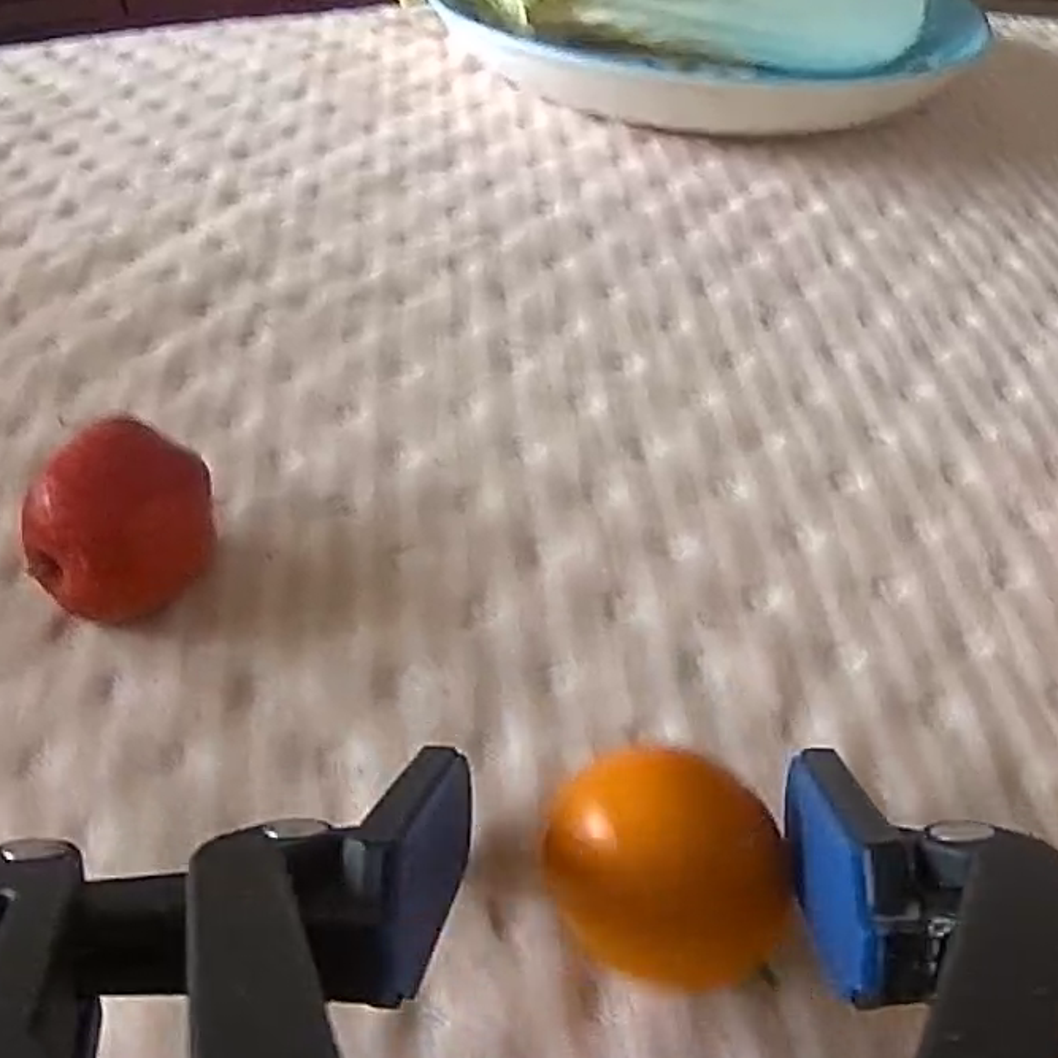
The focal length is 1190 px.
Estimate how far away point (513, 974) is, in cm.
15.7
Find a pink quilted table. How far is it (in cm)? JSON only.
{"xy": [635, 332], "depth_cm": 28.1}
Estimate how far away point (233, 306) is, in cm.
27.9
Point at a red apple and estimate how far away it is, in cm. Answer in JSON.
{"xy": [119, 522], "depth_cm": 18.8}
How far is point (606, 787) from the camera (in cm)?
14.3
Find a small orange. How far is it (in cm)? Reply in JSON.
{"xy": [667, 890], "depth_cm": 13.7}
